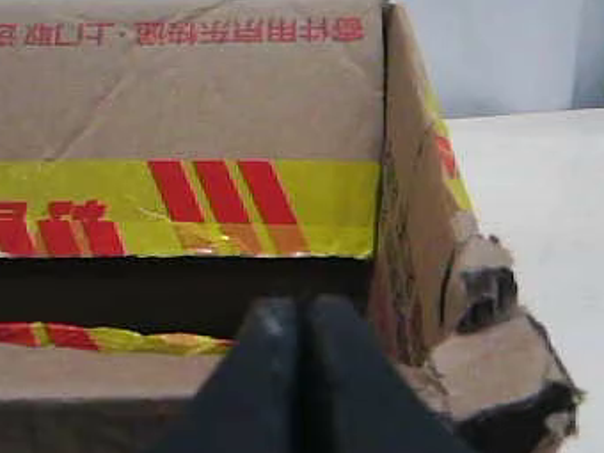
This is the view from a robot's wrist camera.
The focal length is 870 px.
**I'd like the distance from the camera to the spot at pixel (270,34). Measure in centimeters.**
Relative to the camera, the spot at pixel (270,34) sits at a depth of 29 centimeters.

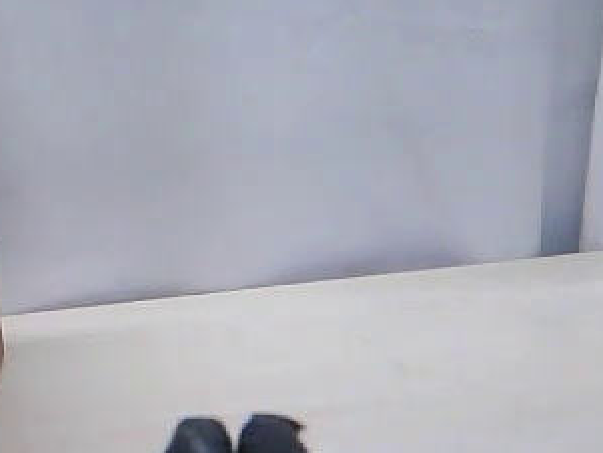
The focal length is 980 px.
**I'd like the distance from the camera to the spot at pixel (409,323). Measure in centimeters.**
Relative to the camera, the spot at pixel (409,323) sits at a depth of 66 centimeters.

